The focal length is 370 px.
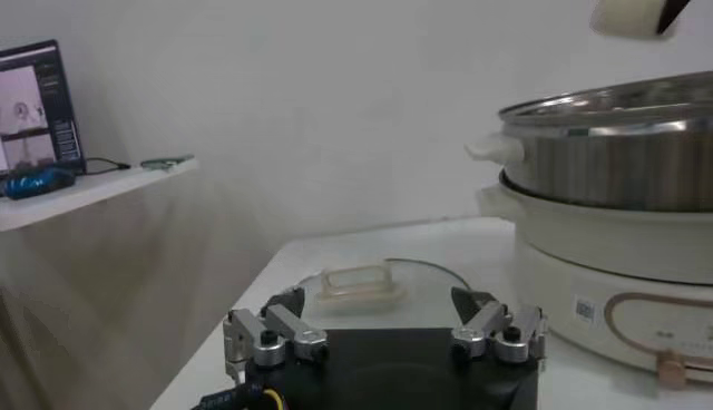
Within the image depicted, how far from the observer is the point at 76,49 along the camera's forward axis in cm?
76.0

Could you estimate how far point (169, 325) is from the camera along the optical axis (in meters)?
0.91

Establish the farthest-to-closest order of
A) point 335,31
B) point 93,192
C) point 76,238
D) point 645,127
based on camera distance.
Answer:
1. point 76,238
2. point 335,31
3. point 93,192
4. point 645,127

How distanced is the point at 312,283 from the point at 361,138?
0.990 ft

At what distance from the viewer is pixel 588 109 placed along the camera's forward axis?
0.47m

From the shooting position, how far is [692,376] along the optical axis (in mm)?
276

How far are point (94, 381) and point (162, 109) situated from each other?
2.588 ft

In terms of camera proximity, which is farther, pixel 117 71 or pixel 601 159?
pixel 117 71

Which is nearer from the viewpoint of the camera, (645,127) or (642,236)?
(645,127)

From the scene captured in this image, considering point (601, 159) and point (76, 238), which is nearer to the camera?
point (601, 159)

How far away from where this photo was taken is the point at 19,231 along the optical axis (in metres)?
0.90

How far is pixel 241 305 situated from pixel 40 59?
0.64 meters

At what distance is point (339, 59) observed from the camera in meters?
0.68

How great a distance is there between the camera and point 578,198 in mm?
294

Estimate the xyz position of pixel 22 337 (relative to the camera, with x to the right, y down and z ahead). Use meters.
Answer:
(-0.919, 0.349, 0.989)

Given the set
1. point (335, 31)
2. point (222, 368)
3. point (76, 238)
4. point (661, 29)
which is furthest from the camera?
point (76, 238)

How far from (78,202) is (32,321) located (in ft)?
2.65

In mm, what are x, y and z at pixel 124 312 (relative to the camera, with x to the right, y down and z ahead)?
(-595, 262, 915)

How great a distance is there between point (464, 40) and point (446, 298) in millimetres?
449

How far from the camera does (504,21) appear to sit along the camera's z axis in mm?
620

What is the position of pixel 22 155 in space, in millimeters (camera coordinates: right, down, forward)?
(-686, -108, 737)

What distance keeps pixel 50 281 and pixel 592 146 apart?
1184 millimetres

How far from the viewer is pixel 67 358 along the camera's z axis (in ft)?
3.24
